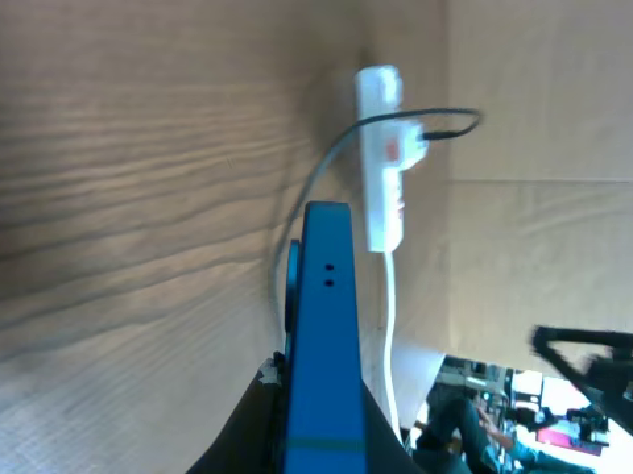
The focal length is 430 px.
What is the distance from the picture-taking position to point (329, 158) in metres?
0.41

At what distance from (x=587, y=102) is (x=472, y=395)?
1915 mm

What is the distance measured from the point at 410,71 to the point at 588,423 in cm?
214.4

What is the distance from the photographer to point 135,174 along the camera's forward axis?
222 millimetres

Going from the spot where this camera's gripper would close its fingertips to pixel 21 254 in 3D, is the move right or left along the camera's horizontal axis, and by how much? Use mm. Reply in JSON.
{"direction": "left", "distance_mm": 121}

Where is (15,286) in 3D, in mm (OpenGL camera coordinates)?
(-124, -20, -174)

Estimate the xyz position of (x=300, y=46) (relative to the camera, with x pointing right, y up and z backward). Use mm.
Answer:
(-14, 158, -354)

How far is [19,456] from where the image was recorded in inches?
7.06

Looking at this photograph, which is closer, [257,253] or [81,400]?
[81,400]

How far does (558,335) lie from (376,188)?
23.1cm

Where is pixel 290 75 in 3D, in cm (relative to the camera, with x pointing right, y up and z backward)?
(-2.1, 13.0, -34.5)

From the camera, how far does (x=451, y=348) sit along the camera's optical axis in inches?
38.19

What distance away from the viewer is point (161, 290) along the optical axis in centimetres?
24.2

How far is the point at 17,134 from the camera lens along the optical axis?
17.1 centimetres

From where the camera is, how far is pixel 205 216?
269 millimetres

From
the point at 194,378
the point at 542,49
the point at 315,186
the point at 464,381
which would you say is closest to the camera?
the point at 194,378

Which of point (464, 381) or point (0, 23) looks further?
point (464, 381)

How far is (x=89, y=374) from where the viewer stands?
0.21 metres

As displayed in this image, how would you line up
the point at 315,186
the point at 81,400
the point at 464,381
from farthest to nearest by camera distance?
1. the point at 464,381
2. the point at 315,186
3. the point at 81,400

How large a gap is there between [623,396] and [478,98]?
0.68 m

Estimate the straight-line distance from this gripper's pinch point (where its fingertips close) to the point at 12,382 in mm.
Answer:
151

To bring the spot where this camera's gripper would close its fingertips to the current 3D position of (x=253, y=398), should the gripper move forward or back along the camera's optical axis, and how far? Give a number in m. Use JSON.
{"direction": "back", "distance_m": 0.018}

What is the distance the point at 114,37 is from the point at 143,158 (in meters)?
0.06

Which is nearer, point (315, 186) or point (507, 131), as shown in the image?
point (315, 186)

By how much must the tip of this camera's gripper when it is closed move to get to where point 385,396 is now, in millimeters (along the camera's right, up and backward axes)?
(98, -190, -502)

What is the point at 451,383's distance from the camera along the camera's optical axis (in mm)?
2319
